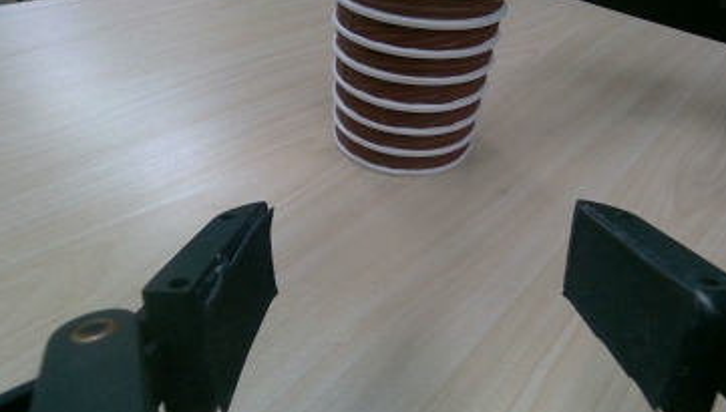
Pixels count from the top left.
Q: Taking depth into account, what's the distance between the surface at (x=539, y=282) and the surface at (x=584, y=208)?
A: 11.3 cm.
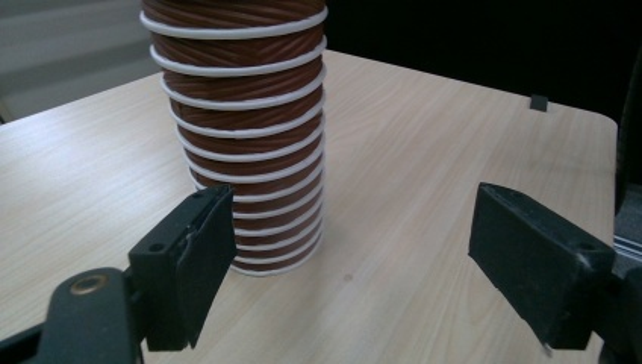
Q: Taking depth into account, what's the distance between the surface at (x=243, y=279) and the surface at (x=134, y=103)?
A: 32.6 cm.
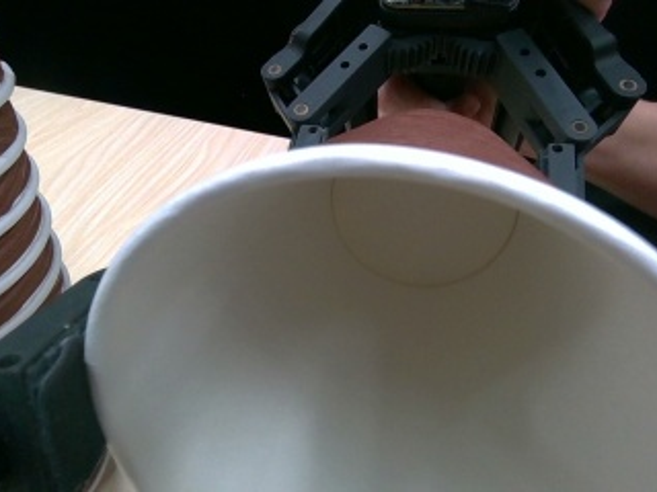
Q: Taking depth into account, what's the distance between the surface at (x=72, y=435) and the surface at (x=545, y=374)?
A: 8.0 cm.
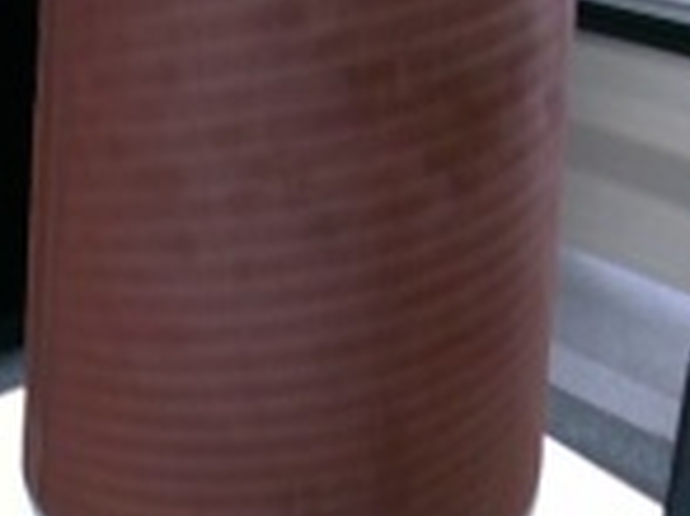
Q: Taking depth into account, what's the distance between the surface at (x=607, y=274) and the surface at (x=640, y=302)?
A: 7.2 cm.
